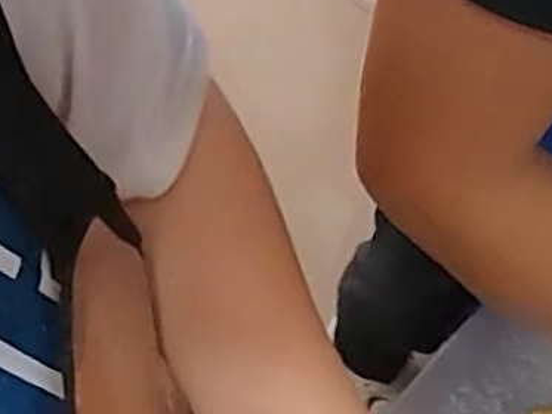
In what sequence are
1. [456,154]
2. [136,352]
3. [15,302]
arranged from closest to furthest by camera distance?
[15,302] < [136,352] < [456,154]

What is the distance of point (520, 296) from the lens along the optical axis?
1.309 feet

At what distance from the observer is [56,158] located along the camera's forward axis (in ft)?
0.867

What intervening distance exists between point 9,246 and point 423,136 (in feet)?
0.622

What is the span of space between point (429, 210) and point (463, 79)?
0.079m

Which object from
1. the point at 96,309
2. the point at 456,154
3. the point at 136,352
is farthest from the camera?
the point at 456,154

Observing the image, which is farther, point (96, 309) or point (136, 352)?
point (136, 352)

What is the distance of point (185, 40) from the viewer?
1.183ft

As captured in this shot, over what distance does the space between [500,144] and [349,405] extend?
12.4 cm

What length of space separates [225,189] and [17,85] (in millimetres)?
131

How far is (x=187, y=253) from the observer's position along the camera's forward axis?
0.355 meters

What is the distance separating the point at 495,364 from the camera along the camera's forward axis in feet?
2.060

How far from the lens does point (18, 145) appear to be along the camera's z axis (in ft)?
0.831

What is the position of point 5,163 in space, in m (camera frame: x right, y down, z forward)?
(-0.078, -0.012, 0.249)

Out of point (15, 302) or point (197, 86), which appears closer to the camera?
point (15, 302)

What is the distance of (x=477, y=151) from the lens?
356 millimetres

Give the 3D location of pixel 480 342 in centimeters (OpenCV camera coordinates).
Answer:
(15.7, 10.4, 63.9)

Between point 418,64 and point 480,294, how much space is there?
0.442ft

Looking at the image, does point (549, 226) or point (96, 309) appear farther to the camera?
point (549, 226)

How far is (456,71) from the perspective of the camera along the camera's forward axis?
0.331 m

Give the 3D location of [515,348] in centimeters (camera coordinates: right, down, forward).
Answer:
(18.2, 10.8, 63.0)

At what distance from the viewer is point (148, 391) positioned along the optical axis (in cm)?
33.9

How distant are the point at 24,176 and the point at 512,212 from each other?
213 mm
